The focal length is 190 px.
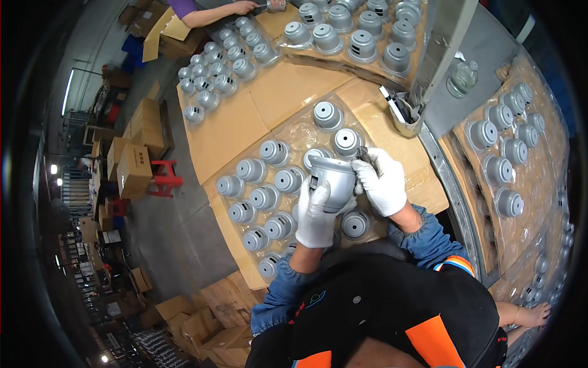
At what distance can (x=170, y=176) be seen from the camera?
176.9cm

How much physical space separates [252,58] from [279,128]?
36.7 cm

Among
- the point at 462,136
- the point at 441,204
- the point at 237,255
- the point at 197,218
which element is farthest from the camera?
the point at 197,218

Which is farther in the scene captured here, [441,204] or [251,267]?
[251,267]

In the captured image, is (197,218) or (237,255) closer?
(237,255)

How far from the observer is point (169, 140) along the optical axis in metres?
1.953

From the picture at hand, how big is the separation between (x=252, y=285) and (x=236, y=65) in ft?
2.883

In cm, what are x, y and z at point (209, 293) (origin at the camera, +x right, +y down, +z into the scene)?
(-92.0, 121.1, 162.3)

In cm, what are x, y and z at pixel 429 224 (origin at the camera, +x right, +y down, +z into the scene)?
(23.7, 7.7, 26.4)

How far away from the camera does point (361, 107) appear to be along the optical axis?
0.539 meters

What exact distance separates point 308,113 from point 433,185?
1.518ft

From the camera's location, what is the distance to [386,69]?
1.375 ft

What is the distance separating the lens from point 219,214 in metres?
0.731

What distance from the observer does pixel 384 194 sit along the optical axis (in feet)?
0.821

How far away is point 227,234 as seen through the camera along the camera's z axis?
2.347 feet

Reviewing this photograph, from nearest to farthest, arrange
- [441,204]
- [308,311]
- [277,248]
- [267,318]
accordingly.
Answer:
[308,311] < [267,318] < [441,204] < [277,248]

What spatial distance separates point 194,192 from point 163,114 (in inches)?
49.25

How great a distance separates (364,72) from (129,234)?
14.386 feet

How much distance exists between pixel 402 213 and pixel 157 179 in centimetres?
212.4

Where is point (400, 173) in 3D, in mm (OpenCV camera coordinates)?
(154, -10, 246)

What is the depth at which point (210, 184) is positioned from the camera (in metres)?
0.752

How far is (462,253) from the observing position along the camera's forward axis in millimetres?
222
